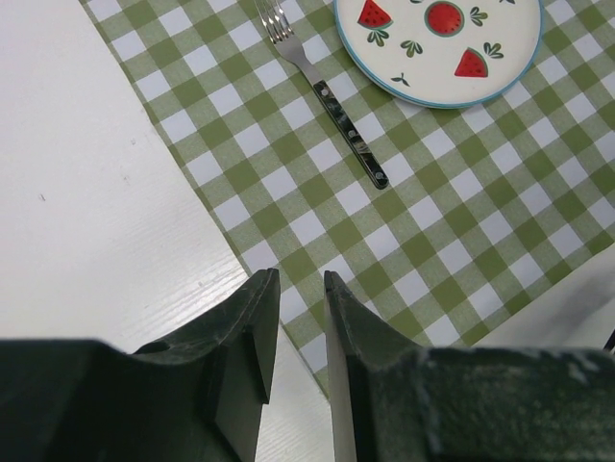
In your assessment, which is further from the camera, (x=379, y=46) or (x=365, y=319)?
(x=379, y=46)

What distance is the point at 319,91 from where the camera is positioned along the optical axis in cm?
34.9

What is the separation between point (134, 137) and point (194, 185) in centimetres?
7.3

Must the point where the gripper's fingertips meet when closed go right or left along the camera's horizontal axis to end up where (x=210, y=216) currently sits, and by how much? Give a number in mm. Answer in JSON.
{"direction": "left", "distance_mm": 85}

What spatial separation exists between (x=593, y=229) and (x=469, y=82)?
0.18 m

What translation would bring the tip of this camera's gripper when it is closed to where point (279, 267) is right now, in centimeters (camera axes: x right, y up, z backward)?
(-2.4, -1.2, -18.2)

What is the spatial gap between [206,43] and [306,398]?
1.112ft

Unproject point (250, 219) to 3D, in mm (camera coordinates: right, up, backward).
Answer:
(-55, 13, -336)

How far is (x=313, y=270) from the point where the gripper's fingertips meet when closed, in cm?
18.4

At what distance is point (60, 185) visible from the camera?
33.1 cm

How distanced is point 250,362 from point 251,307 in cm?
1.5

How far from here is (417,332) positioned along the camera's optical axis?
1.082 feet

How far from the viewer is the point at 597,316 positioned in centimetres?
34.2

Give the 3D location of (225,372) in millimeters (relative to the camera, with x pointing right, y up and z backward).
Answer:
(-15, -24, -65)

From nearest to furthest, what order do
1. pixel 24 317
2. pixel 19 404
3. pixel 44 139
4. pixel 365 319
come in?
pixel 19 404, pixel 365 319, pixel 24 317, pixel 44 139

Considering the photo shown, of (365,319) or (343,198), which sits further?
(343,198)

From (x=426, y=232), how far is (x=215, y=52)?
0.26 meters

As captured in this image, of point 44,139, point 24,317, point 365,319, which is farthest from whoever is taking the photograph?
point 44,139

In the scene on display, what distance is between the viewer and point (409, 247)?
0.34 meters

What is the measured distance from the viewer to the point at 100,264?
0.32m

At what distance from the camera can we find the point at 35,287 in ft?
1.04

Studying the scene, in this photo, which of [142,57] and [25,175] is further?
[142,57]

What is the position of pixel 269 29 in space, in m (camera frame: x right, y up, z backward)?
(-0.041, 0.200, -0.365)

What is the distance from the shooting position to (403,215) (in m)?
0.35

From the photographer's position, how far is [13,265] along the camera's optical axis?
1.046 ft

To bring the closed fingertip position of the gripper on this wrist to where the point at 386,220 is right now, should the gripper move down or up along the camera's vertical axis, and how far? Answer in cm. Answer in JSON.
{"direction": "up", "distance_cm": 2.9}

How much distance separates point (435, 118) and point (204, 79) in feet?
0.74
